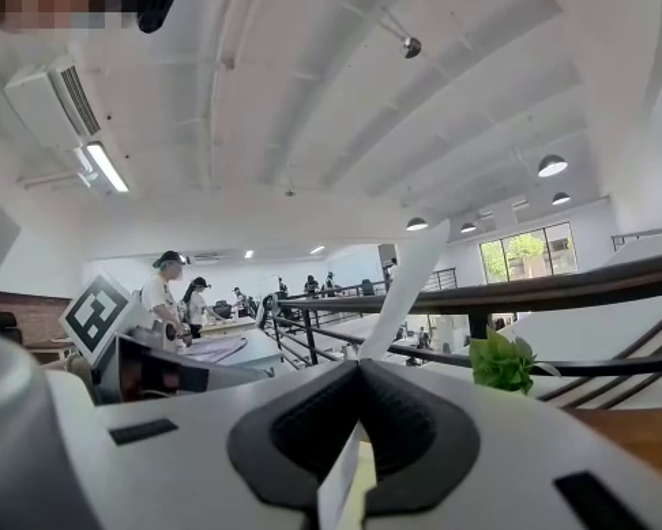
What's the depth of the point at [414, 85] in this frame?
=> It's about 217 cm away.
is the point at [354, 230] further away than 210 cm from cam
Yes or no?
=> yes
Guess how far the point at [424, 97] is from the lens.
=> It's 229 cm away.
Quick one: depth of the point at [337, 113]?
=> That's 268 cm.
